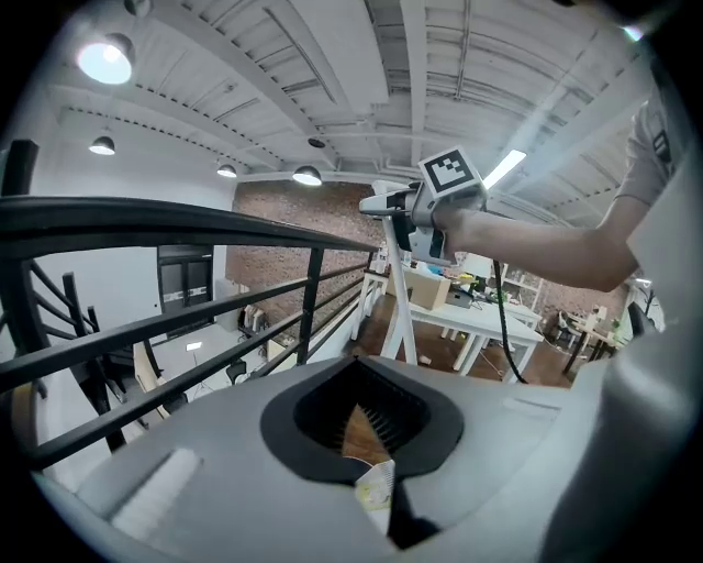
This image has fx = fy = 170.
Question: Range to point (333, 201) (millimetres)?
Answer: 3892 millimetres

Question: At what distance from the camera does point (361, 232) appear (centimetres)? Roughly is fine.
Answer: 379 centimetres

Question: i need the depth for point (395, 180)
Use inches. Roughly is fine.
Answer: 128 inches

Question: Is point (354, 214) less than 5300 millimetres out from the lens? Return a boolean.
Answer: True

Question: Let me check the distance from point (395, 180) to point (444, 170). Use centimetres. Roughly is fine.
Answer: 376 centimetres

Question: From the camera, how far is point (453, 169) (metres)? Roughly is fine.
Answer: 0.17 metres

